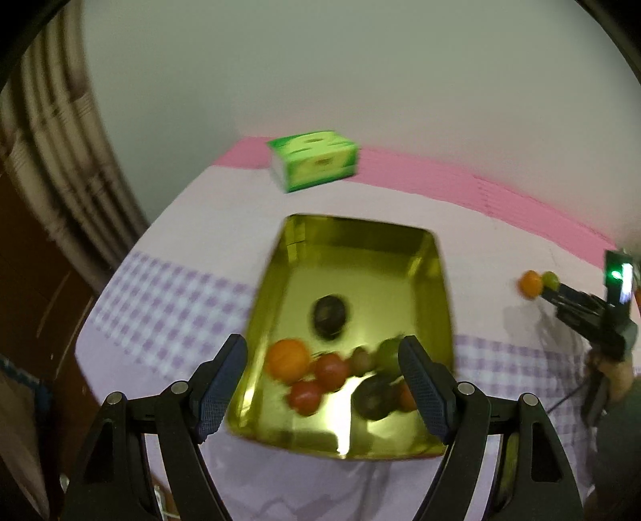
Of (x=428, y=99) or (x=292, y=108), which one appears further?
(x=292, y=108)

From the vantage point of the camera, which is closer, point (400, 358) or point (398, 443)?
point (400, 358)

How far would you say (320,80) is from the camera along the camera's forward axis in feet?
1.278

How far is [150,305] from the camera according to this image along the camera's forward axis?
0.254 m

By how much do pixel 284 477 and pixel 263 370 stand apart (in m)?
0.105

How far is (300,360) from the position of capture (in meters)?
0.194

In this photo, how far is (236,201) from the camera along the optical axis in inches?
14.65

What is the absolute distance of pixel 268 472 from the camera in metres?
0.155

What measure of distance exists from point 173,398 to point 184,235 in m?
0.320

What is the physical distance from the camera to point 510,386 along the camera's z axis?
0.191 m

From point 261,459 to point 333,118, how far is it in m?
0.570

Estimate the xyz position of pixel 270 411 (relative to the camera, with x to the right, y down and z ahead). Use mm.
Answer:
(-46, 126, 191)

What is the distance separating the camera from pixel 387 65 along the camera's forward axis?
0.332 metres

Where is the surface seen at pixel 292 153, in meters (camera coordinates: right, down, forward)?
(-0.046, -0.178, 0.347)

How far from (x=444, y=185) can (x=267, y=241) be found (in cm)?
34.4

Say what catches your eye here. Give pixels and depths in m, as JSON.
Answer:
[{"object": "gold tin tray", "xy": [435, 281], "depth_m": 0.245}]

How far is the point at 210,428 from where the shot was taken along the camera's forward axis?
0.213ft

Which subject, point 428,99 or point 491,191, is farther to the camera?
point 491,191
